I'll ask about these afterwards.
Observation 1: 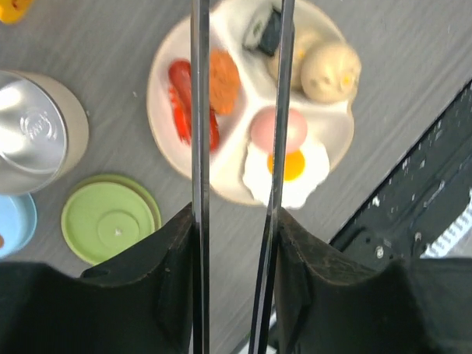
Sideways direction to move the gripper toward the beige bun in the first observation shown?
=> Right.
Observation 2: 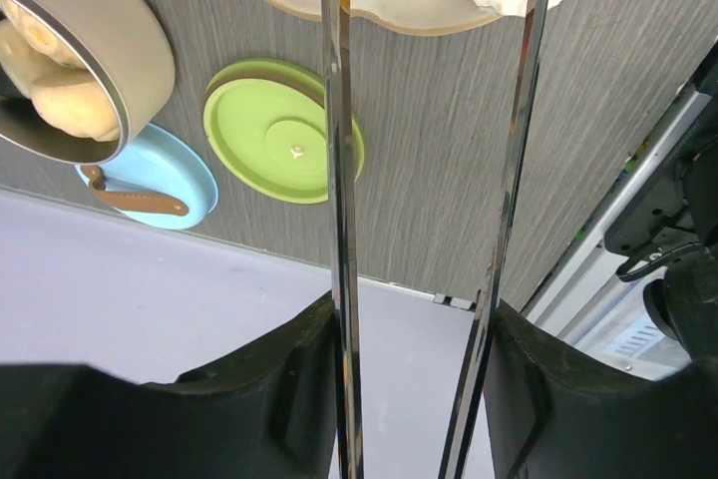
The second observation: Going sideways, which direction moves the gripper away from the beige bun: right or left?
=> Right.
